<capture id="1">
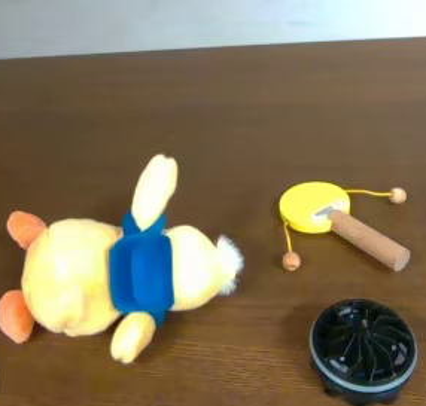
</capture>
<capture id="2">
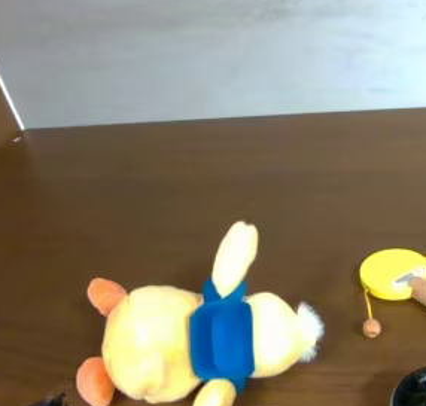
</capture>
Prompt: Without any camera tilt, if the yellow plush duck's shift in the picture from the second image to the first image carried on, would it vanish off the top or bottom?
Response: top

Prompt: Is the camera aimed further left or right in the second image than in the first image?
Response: left

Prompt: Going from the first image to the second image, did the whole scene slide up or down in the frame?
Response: down

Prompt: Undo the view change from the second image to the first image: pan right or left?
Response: left

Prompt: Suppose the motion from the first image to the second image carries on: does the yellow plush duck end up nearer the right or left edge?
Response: right

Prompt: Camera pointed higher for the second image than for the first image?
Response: yes

